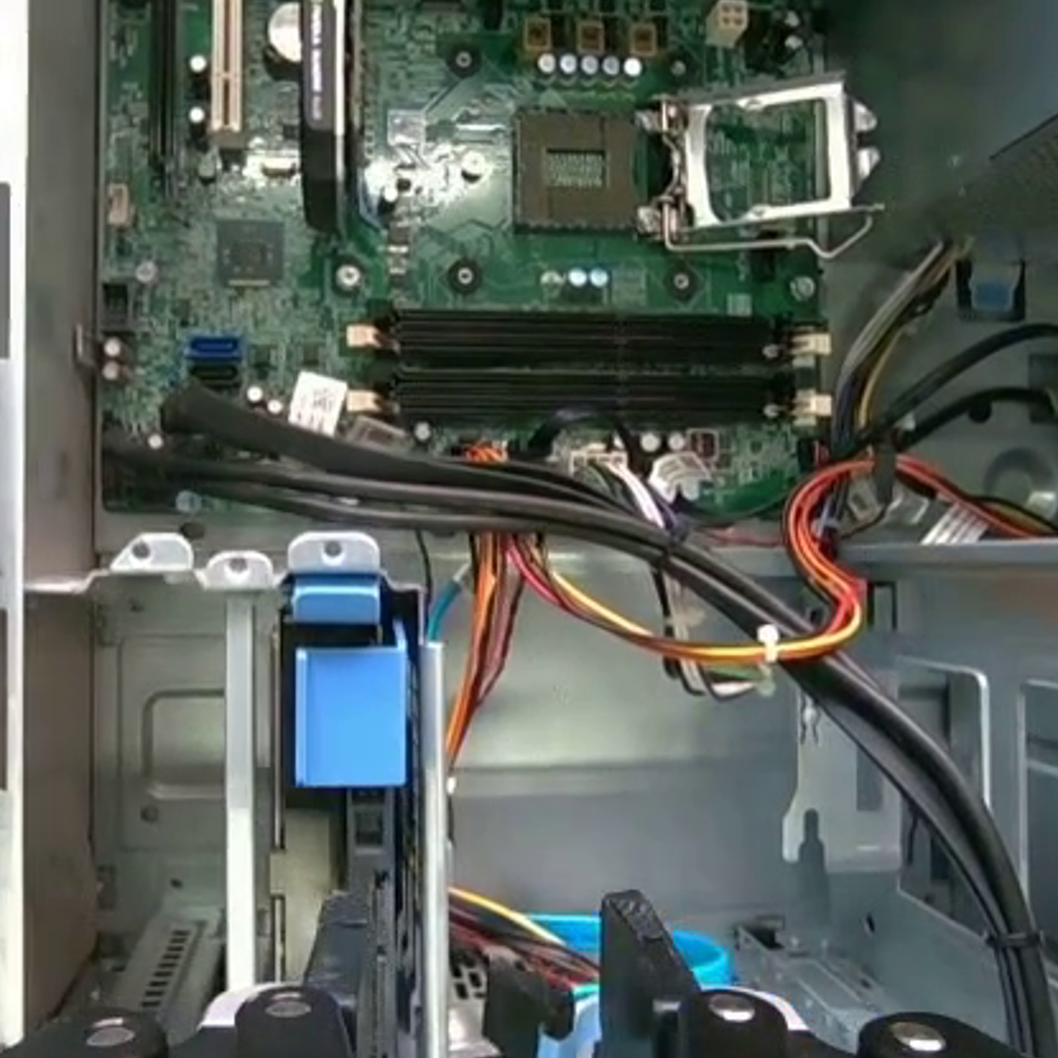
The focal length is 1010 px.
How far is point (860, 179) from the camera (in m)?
0.326
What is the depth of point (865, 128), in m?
0.327
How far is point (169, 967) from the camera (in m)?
0.290
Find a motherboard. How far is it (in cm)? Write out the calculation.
Position in the image: (404, 151)
Edges: (104, 201), (813, 211)
Size in pixels = √((813 - 104)² + (211 - 201)²) = 709 px
True size ≈ 23.1 cm
Distance = focal length × true size / size in pixels = 1010 × 23.1 / 709 = 32.9 cm
